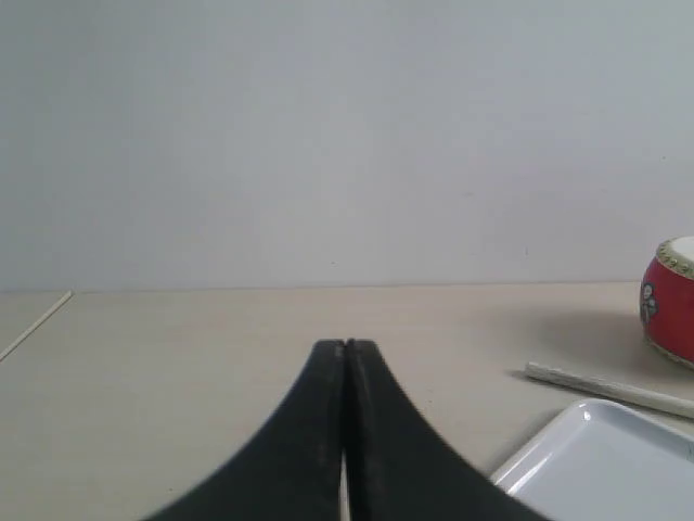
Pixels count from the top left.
i need the depth for the flat white plastic tray near (607, 461)
I need it in millimetres.
407 millimeters
Camera distance of the grey wall near (325, 130) in millimetres?
643 millimeters
Let me know the depth of the thin pale wooden drumstick near (607, 388). I need it in millimetres.
493 millimeters
Estimate the distance from the camera to pixel (390, 71). I need it in millimetres.
617 millimeters
